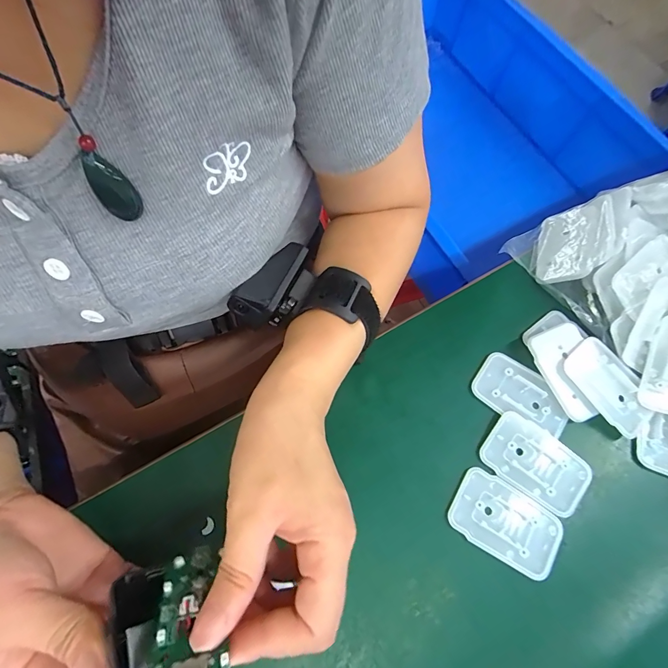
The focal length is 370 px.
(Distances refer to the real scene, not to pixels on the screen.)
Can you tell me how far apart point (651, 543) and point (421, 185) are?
285 millimetres

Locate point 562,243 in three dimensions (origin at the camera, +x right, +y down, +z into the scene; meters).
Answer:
(0.189, -0.075, 0.303)

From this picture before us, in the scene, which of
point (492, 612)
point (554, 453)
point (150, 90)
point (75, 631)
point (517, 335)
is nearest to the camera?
point (150, 90)

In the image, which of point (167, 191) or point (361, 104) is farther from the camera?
point (361, 104)

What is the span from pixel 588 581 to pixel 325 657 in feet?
0.55

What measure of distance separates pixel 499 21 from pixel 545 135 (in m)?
0.21

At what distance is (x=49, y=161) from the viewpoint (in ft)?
0.50

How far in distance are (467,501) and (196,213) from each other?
9.59 inches

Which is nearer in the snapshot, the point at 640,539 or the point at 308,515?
the point at 308,515

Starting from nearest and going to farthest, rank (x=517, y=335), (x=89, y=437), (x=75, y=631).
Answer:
(x=75, y=631) < (x=517, y=335) < (x=89, y=437)

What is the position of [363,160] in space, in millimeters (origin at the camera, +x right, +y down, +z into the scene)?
(18, -104, 221)

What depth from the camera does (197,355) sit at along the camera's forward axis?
0.29m

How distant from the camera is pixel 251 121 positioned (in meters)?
0.17

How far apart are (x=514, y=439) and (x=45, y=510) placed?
11.66 inches

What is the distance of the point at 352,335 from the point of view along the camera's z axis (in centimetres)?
22.6

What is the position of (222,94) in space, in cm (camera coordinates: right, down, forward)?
(-4.7, -10.2, 15.6)

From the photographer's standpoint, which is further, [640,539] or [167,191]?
[640,539]

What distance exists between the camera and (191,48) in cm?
14.1

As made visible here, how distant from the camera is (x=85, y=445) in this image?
0.37m

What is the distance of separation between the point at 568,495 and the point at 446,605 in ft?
0.35

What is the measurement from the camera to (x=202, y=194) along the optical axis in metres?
0.18

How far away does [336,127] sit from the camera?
0.20 meters

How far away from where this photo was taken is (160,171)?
0.16 meters
